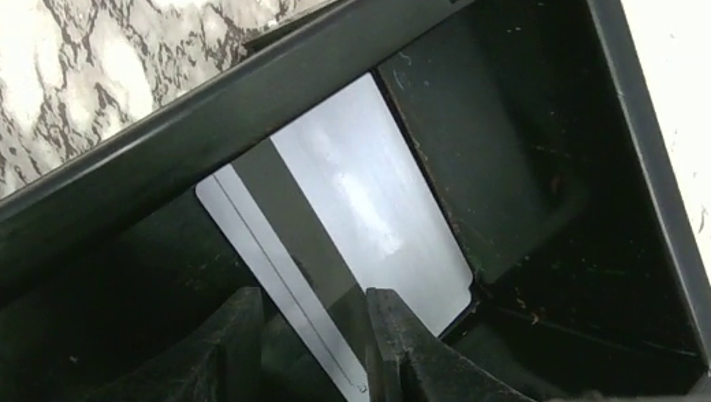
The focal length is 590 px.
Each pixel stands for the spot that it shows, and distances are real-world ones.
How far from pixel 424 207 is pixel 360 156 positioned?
0.029 meters

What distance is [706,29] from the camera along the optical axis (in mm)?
258

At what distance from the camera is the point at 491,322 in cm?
19.3

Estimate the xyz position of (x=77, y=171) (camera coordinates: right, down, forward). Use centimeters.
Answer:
(-3.4, -0.4, 7.1)

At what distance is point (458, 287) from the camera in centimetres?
19.7

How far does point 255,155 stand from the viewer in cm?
15.8

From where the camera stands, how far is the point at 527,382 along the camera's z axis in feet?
0.546

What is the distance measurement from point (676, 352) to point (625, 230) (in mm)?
35

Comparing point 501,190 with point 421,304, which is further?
point 421,304

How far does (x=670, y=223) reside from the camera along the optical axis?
131 millimetres

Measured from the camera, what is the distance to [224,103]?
0.078 meters

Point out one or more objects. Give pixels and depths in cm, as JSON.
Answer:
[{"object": "silver-grey card", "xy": [365, 200], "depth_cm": 17.7}]

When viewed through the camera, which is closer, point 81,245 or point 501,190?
point 81,245

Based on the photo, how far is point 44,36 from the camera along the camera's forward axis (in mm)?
134

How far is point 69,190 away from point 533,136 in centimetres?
10.7

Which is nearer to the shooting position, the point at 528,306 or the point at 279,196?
the point at 279,196

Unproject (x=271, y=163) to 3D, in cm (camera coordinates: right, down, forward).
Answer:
(-2.3, -1.0, 16.0)

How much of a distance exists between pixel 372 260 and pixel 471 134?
0.048 meters
